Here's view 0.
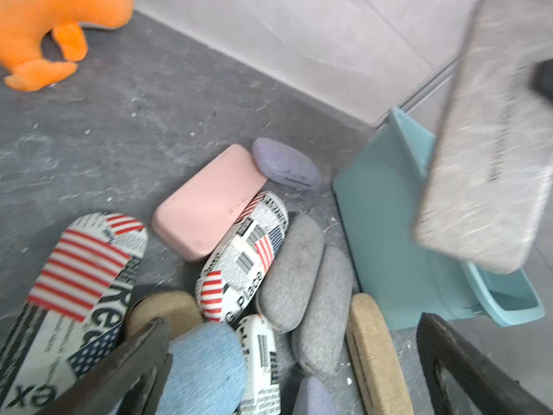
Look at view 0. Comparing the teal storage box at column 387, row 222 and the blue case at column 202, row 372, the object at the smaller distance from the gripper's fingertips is the blue case.
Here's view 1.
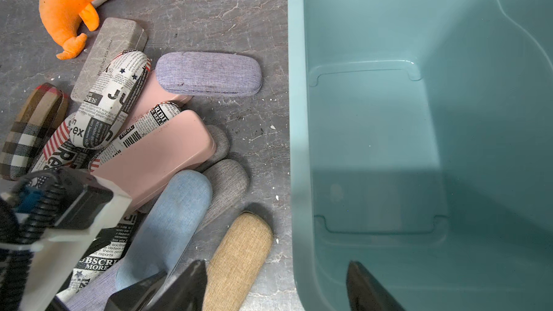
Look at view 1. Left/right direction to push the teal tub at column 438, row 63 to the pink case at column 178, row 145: left.
